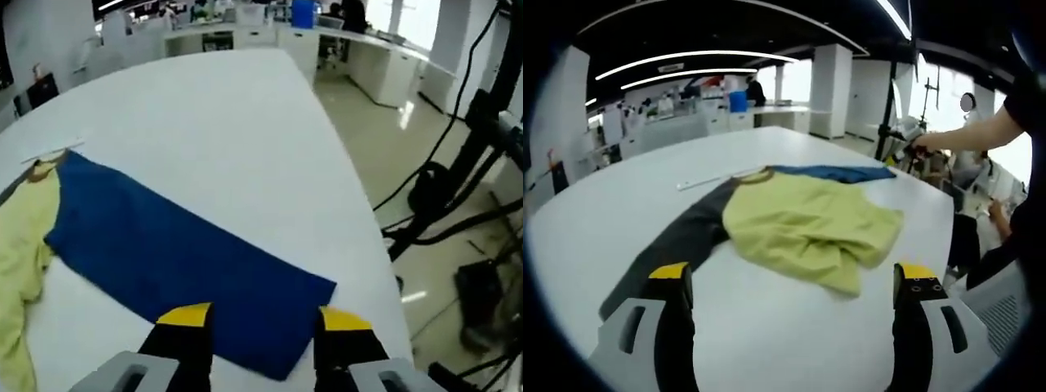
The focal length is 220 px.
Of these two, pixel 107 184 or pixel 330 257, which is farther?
pixel 107 184

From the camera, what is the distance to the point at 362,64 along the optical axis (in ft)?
7.467

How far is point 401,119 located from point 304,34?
53.65 inches

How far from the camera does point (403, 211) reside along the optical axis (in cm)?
120.9

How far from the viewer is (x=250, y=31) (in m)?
1.612

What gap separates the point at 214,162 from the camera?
0.264 metres

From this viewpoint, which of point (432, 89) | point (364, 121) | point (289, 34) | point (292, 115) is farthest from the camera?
point (432, 89)

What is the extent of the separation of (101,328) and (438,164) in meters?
1.538

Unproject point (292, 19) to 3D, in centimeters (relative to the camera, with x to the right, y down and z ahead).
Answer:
(31.7, -179.3, 170.4)

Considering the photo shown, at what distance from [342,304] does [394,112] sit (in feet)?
8.686

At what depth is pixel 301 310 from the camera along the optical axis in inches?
5.67

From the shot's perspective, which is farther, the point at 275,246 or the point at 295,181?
the point at 295,181

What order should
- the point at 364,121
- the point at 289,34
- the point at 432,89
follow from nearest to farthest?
the point at 289,34
the point at 364,121
the point at 432,89

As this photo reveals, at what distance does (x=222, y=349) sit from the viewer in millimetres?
126

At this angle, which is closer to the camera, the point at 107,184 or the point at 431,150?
the point at 107,184

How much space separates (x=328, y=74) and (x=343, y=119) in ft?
4.140

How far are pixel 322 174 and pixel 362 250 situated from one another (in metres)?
0.102

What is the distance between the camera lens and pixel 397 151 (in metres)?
1.632

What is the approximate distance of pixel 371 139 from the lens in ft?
5.610

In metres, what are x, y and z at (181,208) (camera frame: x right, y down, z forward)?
(-0.075, 0.012, 0.200)

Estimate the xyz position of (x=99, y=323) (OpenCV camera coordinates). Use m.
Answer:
(-0.138, 0.107, 0.128)

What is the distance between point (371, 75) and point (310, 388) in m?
2.913

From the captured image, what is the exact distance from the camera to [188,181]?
244 mm
